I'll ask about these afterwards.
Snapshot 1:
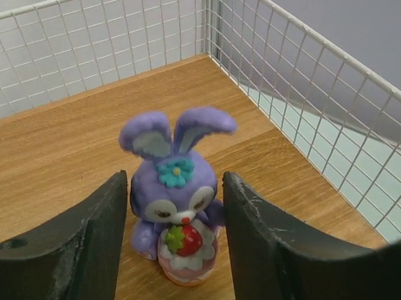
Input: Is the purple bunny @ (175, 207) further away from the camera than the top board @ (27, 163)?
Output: No
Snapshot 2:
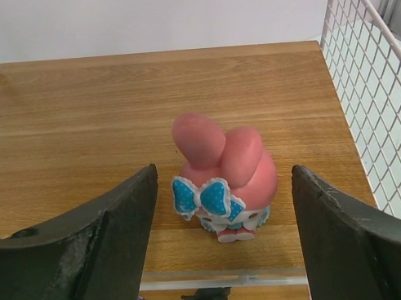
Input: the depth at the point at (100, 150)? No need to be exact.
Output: 9 inches
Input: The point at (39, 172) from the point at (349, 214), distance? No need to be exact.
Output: 8 inches
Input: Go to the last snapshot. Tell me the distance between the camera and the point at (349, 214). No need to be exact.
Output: 3 inches
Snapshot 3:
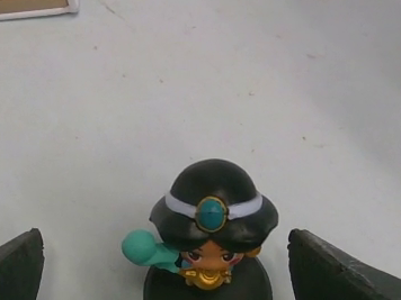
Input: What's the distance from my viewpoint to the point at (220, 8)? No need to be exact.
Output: 10 inches
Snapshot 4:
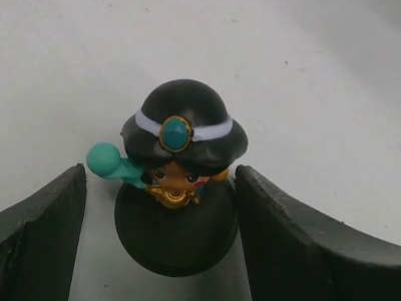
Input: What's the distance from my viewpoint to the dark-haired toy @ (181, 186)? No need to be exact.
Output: 5 inches
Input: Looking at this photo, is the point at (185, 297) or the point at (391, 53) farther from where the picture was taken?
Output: The point at (391, 53)
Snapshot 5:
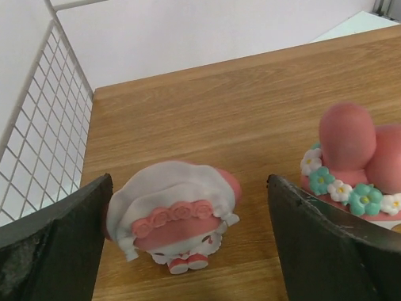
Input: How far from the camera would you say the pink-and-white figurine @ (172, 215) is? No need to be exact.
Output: 4 inches
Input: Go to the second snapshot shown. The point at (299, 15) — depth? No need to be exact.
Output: 25 inches
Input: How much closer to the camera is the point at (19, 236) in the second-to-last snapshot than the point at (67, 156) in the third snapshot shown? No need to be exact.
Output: 4 inches
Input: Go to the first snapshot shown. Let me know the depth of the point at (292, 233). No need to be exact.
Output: 3 inches
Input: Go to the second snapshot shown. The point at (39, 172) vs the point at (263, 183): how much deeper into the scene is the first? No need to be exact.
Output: 3 inches
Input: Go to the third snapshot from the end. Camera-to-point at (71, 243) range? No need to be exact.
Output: 7 inches
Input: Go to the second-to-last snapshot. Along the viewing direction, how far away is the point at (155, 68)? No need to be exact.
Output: 7 inches
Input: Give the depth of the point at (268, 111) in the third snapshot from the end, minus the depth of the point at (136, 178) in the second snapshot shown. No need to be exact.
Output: 3 inches
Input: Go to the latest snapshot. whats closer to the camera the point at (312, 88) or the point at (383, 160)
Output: The point at (383, 160)
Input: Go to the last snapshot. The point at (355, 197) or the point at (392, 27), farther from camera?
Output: The point at (392, 27)
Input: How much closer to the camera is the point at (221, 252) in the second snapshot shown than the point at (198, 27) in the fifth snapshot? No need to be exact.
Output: 13 inches
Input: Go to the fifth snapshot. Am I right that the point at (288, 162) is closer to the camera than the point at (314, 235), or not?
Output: No
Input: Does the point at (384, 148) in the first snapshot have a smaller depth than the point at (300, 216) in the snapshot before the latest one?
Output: No
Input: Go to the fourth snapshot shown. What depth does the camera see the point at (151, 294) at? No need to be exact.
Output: 5 inches
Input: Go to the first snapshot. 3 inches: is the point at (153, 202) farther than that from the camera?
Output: Yes
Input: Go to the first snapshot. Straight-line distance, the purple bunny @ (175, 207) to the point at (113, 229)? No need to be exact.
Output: 1 inch
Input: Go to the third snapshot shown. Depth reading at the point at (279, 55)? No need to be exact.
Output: 9 inches
